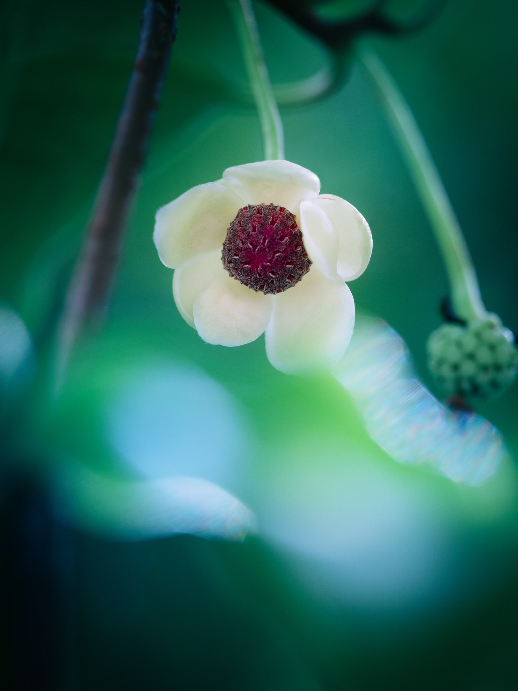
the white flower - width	1.7 cm
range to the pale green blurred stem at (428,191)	7.2 cm
